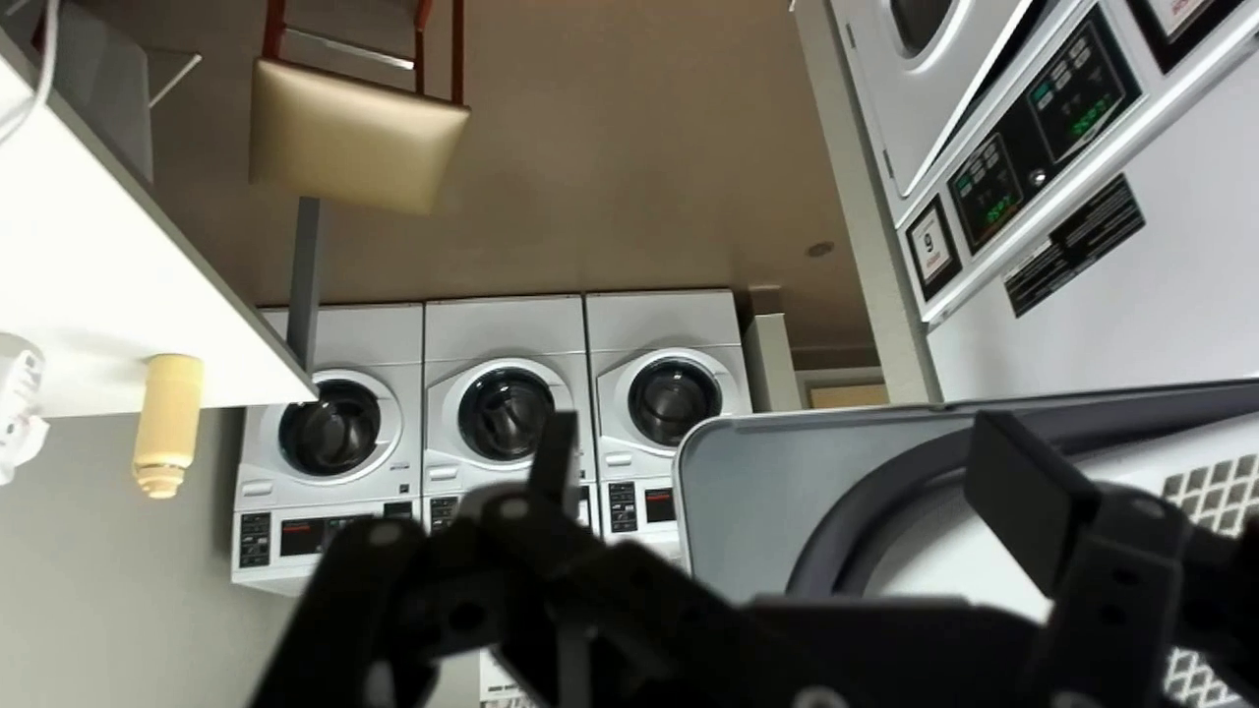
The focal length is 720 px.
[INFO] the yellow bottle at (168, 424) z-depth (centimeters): 154.8
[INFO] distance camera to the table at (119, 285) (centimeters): 127.1
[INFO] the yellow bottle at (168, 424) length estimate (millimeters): 314
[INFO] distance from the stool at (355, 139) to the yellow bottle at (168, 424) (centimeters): 73.7
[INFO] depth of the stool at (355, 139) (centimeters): 143.9
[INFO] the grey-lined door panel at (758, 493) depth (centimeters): 28.7
